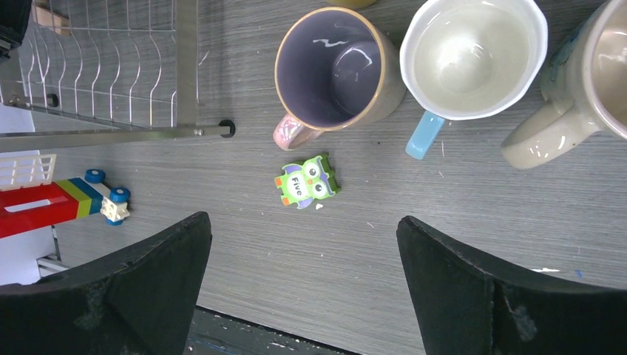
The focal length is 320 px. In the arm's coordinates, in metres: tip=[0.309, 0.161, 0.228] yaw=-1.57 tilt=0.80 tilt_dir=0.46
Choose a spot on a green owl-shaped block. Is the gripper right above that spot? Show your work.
Green owl-shaped block: at (305, 184)
Where the gripper would land: (390, 166)
Gap right in the image ≈ -0.092 m
Gap up in the image ≈ -0.024 m
Image right, in the arm's axes = (cos(yaw), sin(yaw)) = (cos(-1.57), sin(-1.57)) = (0.001, -1.000)
Image up, in the arm's axes = (-sin(yaw), cos(yaw)) = (1.000, 0.001)
Move = gap right × image right + gap up × image up = -0.092 × (0.001, -1.000) + (-0.024) × (1.000, 0.001) = (-0.024, 0.092) m
Target = tip + move = (0.309, 0.161) + (-0.024, 0.092) = (0.285, 0.253) m
Distance to move = √((-0.024)² + 0.092²) = 0.095 m
Lined up (within 0.02 m)? 0.095 ≥ 0.02, so no
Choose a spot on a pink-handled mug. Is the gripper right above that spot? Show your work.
Pink-handled mug: at (338, 81)
Where the gripper would land: (390, 166)
Gap right in the image ≈ -0.056 m
Gap up in the image ≈ 0.089 m
Image right, in the arm's axes = (cos(yaw), sin(yaw)) = (cos(-1.57), sin(-1.57)) = (0.001, -1.000)
Image up, in the arm's axes = (-sin(yaw), cos(yaw)) = (1.000, 0.001)
Move = gap right × image right + gap up × image up = -0.056 × (0.001, -1.000) + 0.089 × (1.000, 0.001) = (0.089, 0.056) m
Target = tip + move = (0.309, 0.161) + (0.089, 0.056) = (0.398, 0.217) m
Distance to move = √(0.089² + 0.056²) = 0.105 m
Lined up (within 0.02 m)? 0.105 ≥ 0.02, so no
